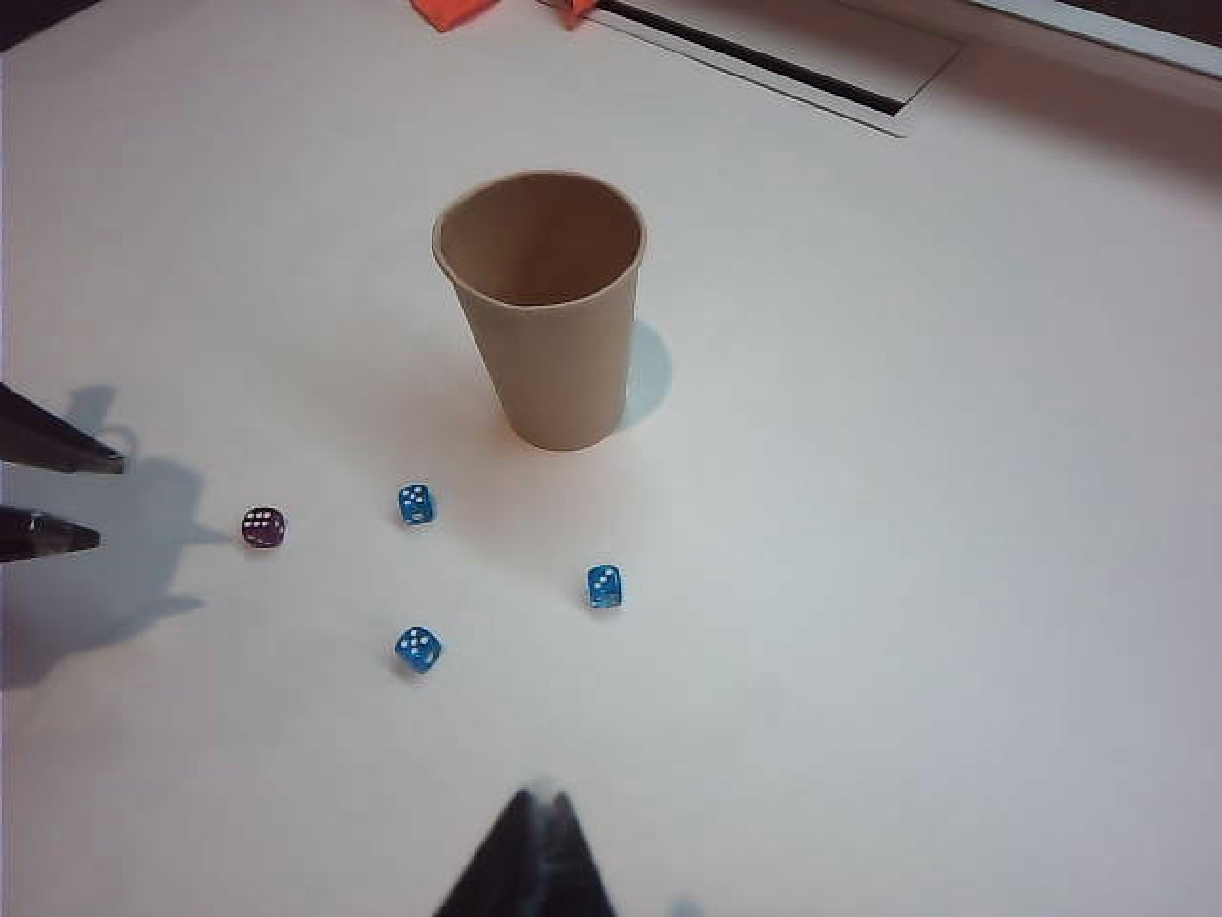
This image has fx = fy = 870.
How long is the cup located at (541, 249)? (in centimetres) No need to be exact. 11
